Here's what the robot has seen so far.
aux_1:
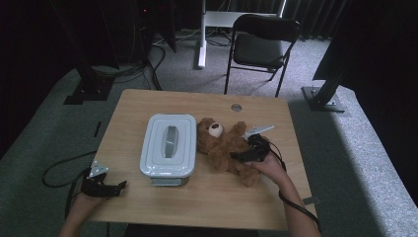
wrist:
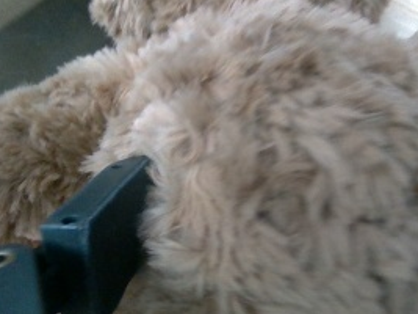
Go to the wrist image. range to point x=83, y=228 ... 6.5cm
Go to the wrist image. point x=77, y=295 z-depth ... 6.9cm
